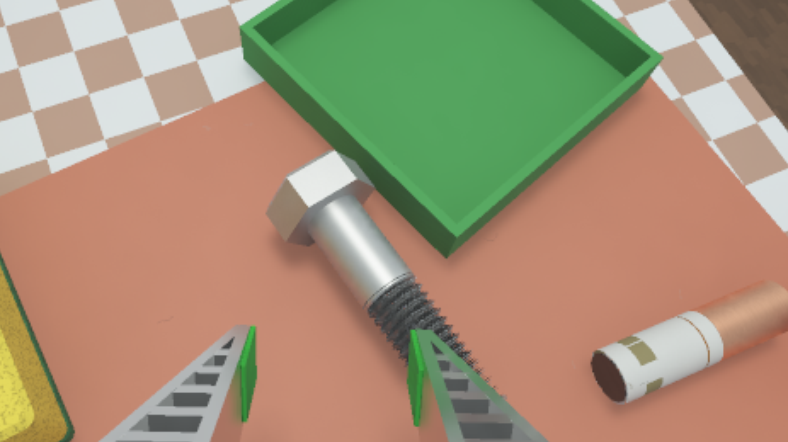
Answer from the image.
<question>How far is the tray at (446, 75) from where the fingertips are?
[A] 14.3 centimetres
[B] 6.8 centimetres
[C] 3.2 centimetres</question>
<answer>A</answer>
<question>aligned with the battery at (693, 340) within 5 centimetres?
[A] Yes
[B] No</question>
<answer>B</answer>
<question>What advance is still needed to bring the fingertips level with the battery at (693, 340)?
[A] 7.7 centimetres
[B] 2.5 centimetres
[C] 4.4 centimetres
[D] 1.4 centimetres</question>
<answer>C</answer>
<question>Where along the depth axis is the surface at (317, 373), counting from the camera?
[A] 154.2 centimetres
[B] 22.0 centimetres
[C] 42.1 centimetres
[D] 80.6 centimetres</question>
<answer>B</answer>
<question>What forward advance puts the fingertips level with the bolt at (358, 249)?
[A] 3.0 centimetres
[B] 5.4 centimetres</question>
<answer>B</answer>
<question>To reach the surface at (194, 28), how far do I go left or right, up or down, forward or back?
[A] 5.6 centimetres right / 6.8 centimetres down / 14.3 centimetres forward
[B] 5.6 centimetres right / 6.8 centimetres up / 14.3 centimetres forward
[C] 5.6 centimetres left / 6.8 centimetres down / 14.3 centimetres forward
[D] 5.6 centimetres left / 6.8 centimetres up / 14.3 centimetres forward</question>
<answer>D</answer>
